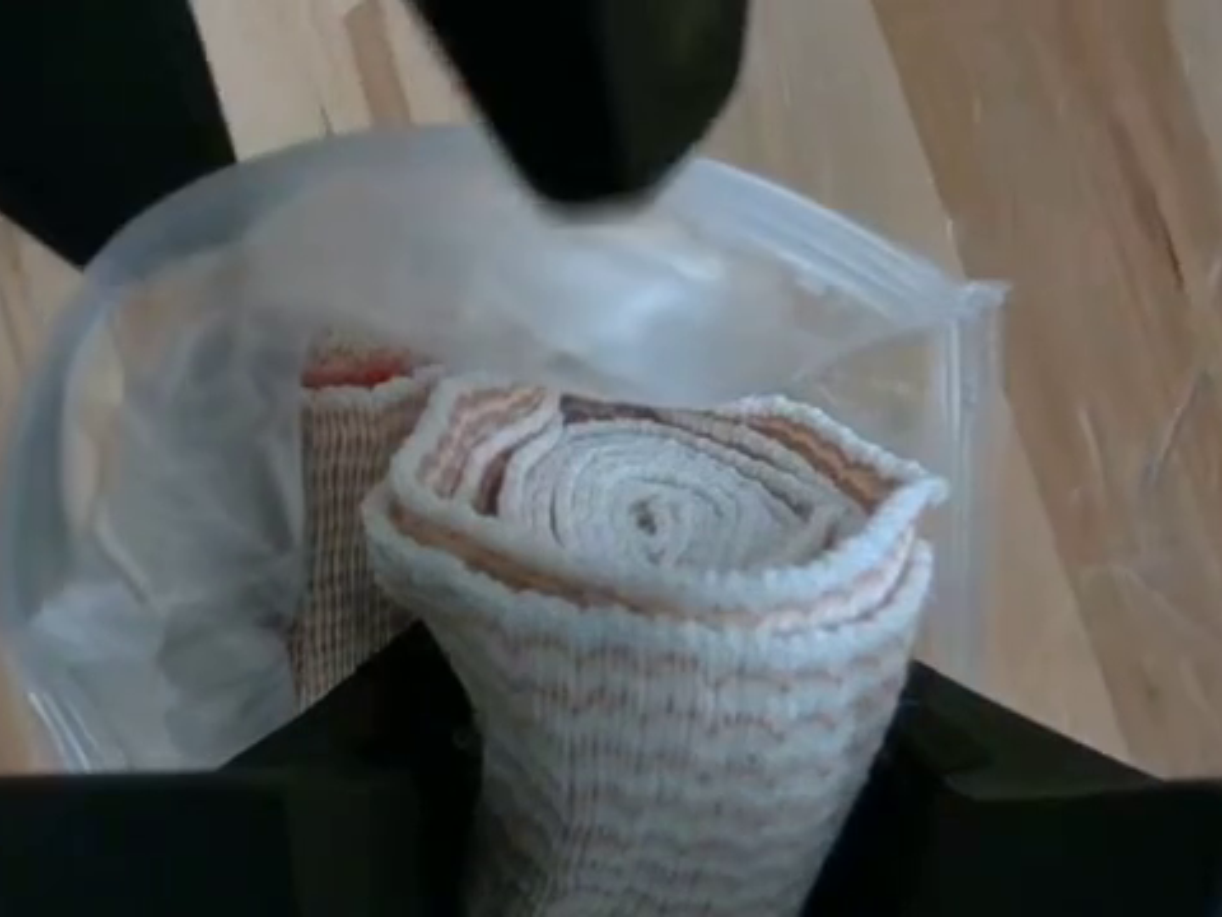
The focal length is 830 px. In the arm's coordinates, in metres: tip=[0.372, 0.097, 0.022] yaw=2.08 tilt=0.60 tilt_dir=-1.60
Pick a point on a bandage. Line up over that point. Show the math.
Bandage: at (660, 635)
Spot straight below the gripper: (699, 565)
Offset right in the picture ≈ 0.023 m, ignoring height (the point only appears left of the landing spot because of the viewpoint)
Offset up in the picture ≈ 0.010 m, ignoring height (the point only appears below the landing spot because of the viewpoint)
Picture right, in the arm's axes = (cos(yaw), sin(yaw)) = (cos(2.08), sin(2.08)) = (-0.487, 0.873)
Picture up, in the arm's axes = (-sin(yaw), cos(yaw)) = (-0.873, -0.487)
Move = offset right × picture right + offset up × picture up = 0.023 × (-0.487, 0.873) + 0.010 × (-0.873, -0.487) = (-0.020, 0.015) m
New position = tip + move = (0.372, 0.097) + (-0.020, 0.015) = (0.352, 0.112) m
Length of the move = √((-0.020)² + 0.015²) = 0.025 m
Lined up to begin with (within 0.02 m)? 0.025 ≥ 0.02, so no
